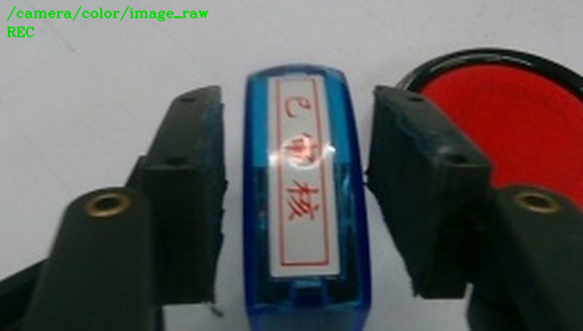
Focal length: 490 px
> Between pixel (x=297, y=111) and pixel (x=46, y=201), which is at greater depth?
Pixel (x=46, y=201)
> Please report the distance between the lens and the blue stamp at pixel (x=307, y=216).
Approx. 3.0in
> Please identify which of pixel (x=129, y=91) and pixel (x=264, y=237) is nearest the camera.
Pixel (x=264, y=237)
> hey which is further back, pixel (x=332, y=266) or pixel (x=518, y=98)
Pixel (x=518, y=98)
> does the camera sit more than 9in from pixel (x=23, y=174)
No
